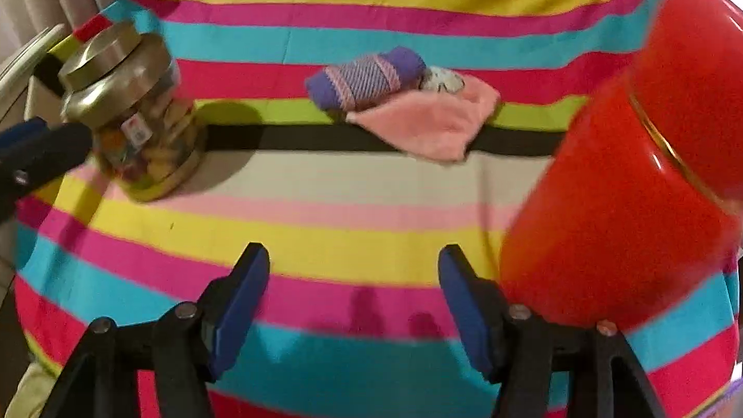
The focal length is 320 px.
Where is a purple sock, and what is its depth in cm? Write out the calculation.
Pixel: (356, 84)
Edges: (310, 97), (424, 64)
Size in the image = √((424 - 310)² + (97 - 64)²) = 119 px
Physical size ≈ 12.9 cm
Depth = focal length · physical size / size in the image = 320 · 12.9 / 119 = 34.7 cm
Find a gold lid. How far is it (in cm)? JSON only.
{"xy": [117, 92], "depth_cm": 21.5}
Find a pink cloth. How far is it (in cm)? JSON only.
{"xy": [428, 124], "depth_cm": 30.5}
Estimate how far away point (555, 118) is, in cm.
31.4
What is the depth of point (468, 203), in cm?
26.0
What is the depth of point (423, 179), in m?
0.282
